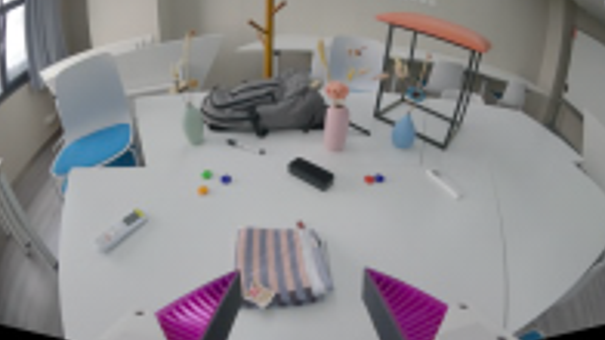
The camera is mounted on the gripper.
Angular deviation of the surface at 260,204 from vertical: 90°
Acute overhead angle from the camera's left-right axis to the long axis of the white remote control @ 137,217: 60°
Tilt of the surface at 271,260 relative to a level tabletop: 1°
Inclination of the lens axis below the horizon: 37°
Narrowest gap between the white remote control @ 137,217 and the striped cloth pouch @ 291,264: 25.4 centimeters
